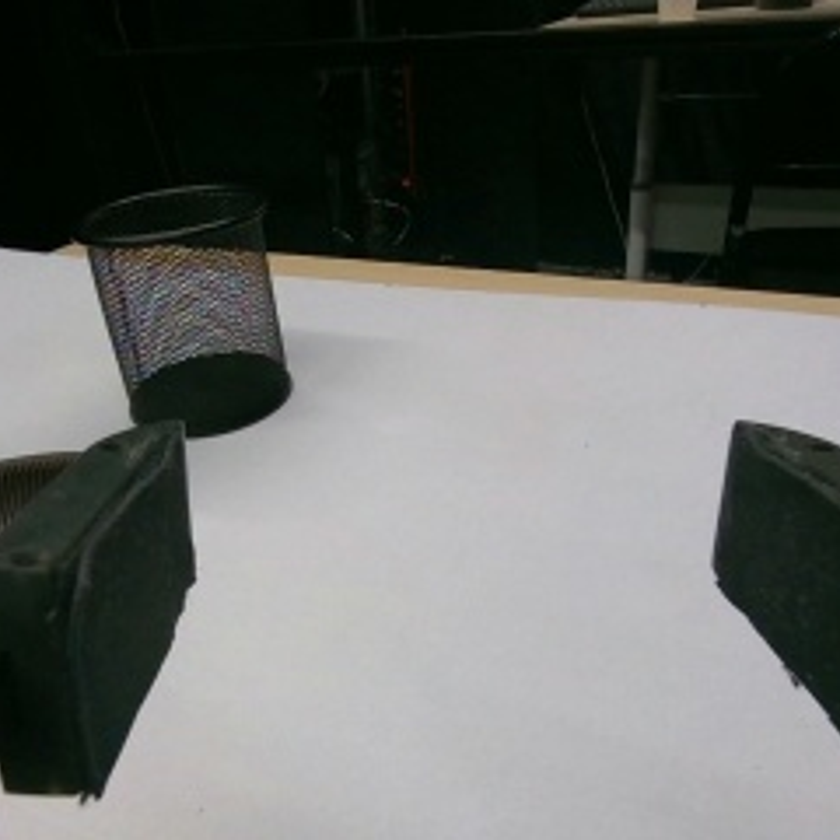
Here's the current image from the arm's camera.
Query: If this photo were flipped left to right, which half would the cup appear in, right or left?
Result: right
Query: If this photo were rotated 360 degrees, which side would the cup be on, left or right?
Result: left
